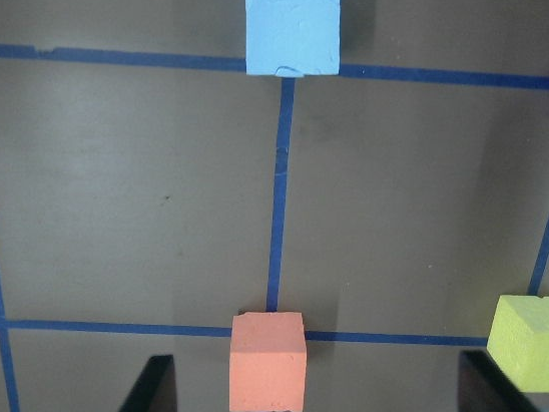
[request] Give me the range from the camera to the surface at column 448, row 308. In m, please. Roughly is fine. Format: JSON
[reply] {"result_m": 0.43}
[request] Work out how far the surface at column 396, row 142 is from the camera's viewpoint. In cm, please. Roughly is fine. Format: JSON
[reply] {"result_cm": 37}
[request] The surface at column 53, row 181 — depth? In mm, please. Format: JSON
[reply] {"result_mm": 380}
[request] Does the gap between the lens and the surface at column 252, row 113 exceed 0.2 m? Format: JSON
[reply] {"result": true}
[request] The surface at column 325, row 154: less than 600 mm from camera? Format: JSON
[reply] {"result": true}
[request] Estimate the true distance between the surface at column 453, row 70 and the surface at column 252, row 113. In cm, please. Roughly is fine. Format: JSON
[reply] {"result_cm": 16}
